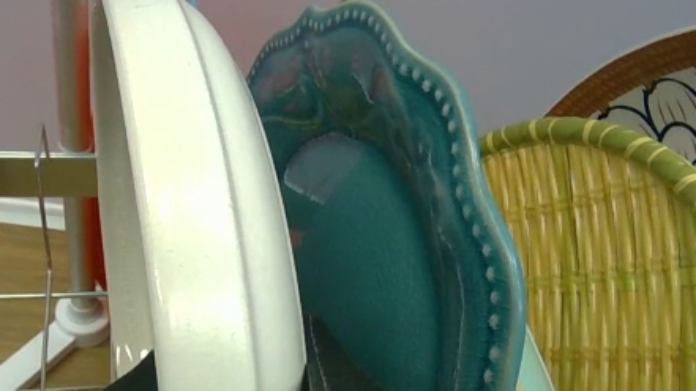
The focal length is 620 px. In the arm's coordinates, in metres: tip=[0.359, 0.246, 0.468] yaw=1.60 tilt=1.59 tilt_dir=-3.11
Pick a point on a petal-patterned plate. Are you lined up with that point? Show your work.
Petal-patterned plate: at (384, 104)
Where the gripper would land if lowered vertically: (252, 331)
Gap right in the image: about 0.024 m
Gap up in the image: about 0.033 m
Image right, in the arm's axes = (cos(yaw), sin(yaw)) = (cos(1.60), sin(1.60)) = (-0.029, 1.000)
Image up, in the arm's axes = (-sin(yaw), cos(yaw)) = (-1.000, -0.029)
Move = gap right * image right + gap up * image up = 0.024 * (-0.029, 1.000) + 0.033 * (-1.000, -0.029) = (-0.034, 0.023) m
Target = tip + move = (0.359, 0.246) + (-0.034, 0.023) = (0.325, 0.269) m
Length of the move = sqrt((-0.034)^2 + 0.023^2) = 0.041 m
Lined up (within 0.02 m)? 0.041 >= 0.02, so no
